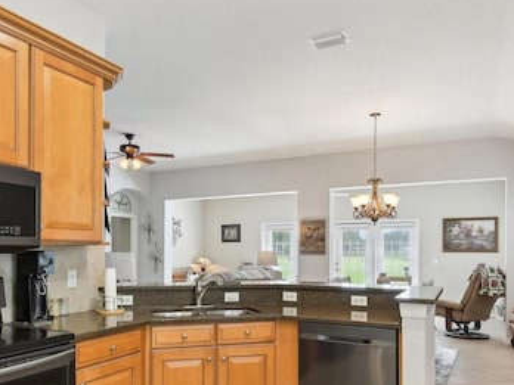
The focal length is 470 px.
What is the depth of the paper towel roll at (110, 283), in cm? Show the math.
Edges: (110, 267), (110, 297)
True span ≈ 19.8 cm
Span in the image = 297 - 267 = 30 px
Distance from the camera = focal length × true span / span in the image = 470 × 19.8 / 30 = 310.2 cm
